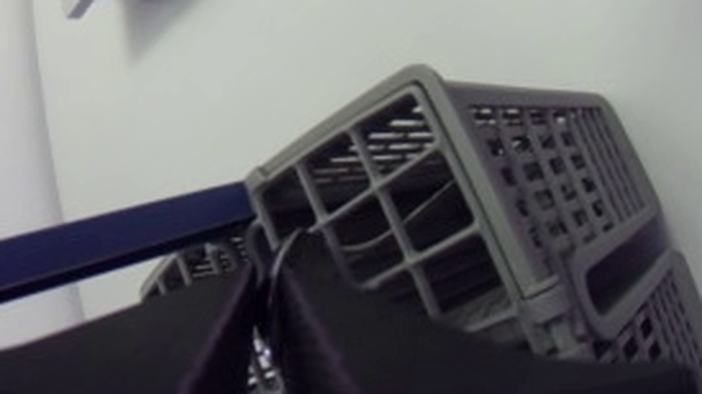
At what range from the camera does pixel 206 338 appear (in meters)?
0.065

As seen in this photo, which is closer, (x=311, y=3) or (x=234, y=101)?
(x=311, y=3)

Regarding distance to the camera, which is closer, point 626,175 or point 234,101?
point 626,175

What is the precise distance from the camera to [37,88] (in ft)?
2.029

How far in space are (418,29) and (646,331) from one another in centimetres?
16.8

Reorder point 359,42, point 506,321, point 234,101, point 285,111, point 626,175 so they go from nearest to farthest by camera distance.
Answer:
point 506,321 < point 626,175 < point 359,42 < point 285,111 < point 234,101

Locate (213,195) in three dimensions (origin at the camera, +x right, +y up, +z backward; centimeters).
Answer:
(-3.3, 0.0, -13.9)

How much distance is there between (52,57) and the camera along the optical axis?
0.566 metres

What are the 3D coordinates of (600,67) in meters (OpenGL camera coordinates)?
(0.094, 0.045, -0.199)

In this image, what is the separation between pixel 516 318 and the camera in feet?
0.326

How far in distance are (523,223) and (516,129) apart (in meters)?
0.032

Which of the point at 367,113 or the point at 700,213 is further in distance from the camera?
the point at 700,213

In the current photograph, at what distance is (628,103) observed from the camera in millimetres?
194

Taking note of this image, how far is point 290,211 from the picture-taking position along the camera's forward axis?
0.146 metres

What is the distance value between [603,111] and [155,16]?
1.110ft

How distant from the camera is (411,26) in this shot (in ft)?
0.835

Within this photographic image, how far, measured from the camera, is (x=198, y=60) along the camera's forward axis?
14.59 inches

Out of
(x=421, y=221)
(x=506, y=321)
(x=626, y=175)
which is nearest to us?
(x=506, y=321)

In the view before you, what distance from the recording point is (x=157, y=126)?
417 mm

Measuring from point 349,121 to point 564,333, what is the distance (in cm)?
6.0

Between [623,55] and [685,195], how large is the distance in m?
0.055

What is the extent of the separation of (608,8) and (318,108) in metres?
0.158

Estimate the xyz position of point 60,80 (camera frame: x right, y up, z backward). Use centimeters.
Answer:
(-30.7, 12.0, -55.2)
